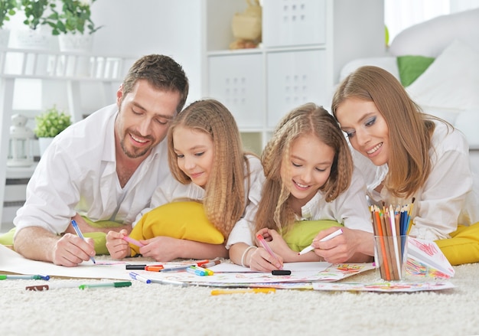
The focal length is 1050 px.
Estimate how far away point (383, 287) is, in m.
2.46
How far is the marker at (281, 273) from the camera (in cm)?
265.3
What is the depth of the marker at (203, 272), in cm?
268.6
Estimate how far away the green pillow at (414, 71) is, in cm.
450.1
